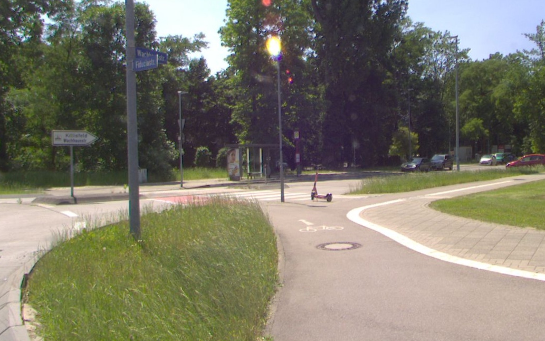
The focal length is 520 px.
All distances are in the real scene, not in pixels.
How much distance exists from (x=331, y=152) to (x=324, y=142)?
1214 millimetres

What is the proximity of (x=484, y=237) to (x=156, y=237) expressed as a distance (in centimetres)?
555

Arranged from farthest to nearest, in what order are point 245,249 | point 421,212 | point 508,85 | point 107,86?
1. point 508,85
2. point 107,86
3. point 421,212
4. point 245,249

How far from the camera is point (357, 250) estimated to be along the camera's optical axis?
309 inches

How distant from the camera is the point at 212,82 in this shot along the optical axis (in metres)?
56.3

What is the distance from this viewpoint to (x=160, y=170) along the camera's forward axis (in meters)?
35.2

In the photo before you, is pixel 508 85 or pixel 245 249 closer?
pixel 245 249

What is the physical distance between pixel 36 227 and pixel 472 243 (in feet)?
30.3

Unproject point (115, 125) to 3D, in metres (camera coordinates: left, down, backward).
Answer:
(10.93, -3.06, -37.24)

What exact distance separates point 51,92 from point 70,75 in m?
1.77

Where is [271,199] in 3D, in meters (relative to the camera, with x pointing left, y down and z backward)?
(-0.01, 1.05, -19.68)

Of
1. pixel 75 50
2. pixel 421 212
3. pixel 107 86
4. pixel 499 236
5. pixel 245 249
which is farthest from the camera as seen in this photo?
pixel 75 50

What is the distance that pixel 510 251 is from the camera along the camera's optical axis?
720 cm

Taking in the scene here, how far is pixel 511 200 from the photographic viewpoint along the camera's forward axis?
1401cm

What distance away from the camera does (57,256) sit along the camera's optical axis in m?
6.92

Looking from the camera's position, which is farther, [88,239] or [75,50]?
[75,50]

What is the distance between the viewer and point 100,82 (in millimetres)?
35591

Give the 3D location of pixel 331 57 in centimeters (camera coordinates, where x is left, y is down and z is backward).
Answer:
(-562, -1031, -4870)

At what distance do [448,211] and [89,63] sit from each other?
29335 millimetres

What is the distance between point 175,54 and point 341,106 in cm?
1817

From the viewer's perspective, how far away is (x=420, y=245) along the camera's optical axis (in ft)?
26.6

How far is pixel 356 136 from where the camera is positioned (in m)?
58.0
